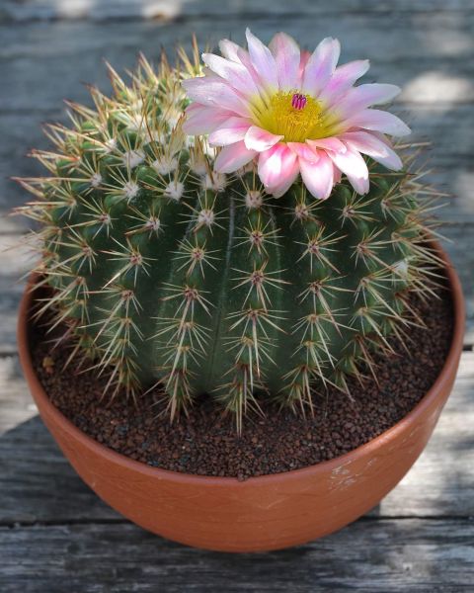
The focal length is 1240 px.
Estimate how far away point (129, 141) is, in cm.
48.1
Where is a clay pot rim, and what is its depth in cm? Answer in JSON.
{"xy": [262, 478], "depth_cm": 47.7}
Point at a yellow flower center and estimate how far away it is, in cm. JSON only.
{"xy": [293, 117], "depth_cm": 44.2}
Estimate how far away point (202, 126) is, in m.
0.436
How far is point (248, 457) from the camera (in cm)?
49.1
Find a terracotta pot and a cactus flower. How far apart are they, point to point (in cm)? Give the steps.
Terracotta pot: pixel (251, 498), depth ≈ 48.1 cm
Cactus flower: pixel (293, 114), depth ≈ 44.2 cm
Offset across the image ≈ 14.4 cm
Depth offset = 48.1 − 44.2 = 3.9 cm
Distance = √(offset across the image² + depth offset²) = √(14.4² + 3.9²) = 14.9 cm
